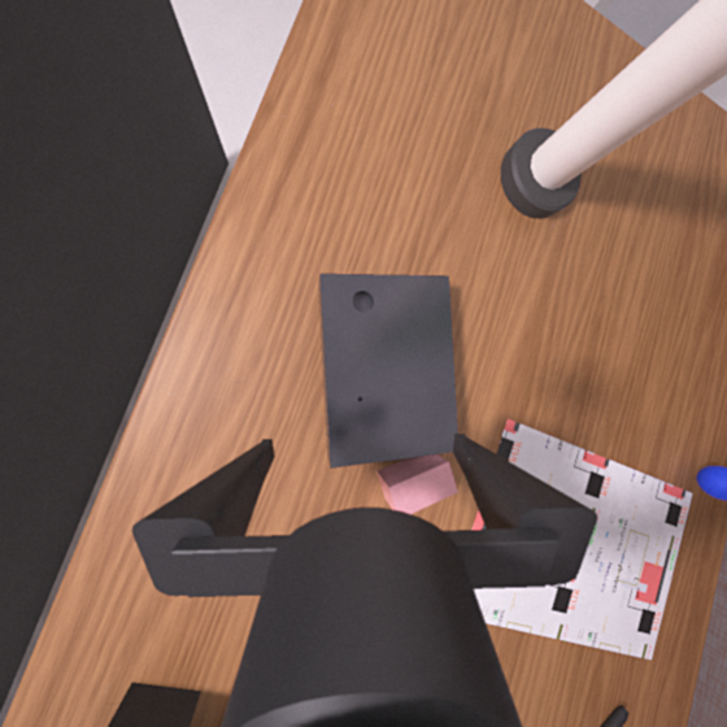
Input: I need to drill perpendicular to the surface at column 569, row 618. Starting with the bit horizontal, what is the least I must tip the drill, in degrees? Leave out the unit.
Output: 90
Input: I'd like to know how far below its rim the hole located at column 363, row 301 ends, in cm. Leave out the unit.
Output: 1.0
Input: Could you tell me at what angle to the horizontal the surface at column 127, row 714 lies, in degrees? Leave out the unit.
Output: 90
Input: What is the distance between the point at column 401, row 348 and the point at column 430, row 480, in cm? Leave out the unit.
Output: 11.8
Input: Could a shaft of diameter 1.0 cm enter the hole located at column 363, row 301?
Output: yes
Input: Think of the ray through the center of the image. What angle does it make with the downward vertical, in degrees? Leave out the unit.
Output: 12
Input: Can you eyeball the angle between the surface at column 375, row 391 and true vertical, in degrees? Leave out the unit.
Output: 90
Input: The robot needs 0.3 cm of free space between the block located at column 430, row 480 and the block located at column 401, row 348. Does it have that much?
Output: yes
